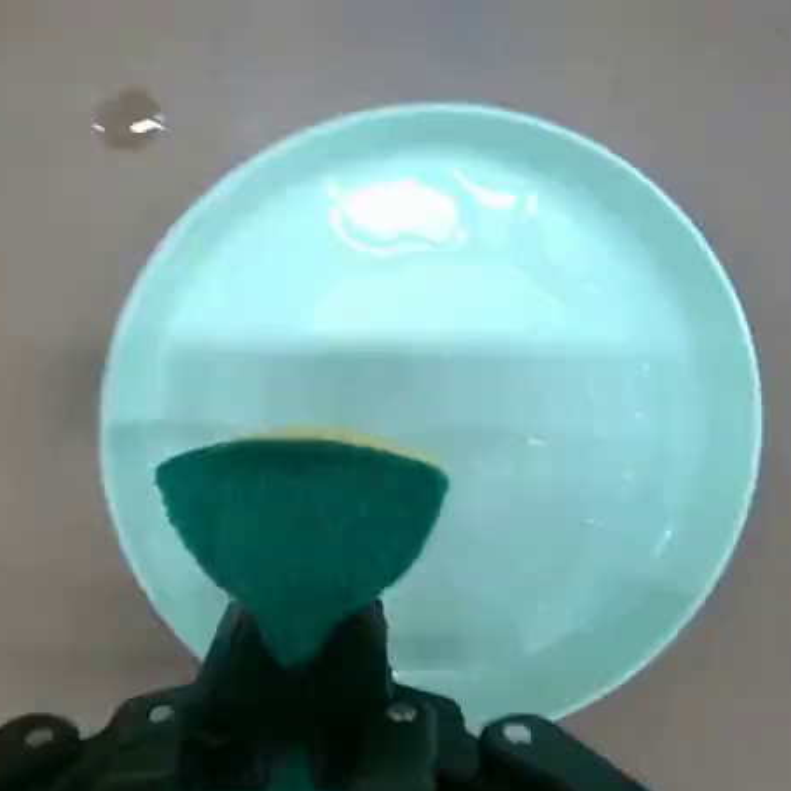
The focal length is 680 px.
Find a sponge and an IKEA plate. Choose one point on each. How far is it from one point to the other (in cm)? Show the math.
Sponge: pixel (302, 533), depth ≈ 12.6 cm
IKEA plate: pixel (587, 439), depth ≈ 20.3 cm
Gap across the image ≈ 8.2 cm
Depth gap = 20.3 − 12.6 = 7.7 cm
Total distance = √(gap across the image² + depth gap²) = √(8.2² + 7.7²) = 11.2 cm
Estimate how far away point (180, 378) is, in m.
0.198
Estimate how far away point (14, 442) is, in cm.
21.0
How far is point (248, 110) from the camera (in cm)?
18.8
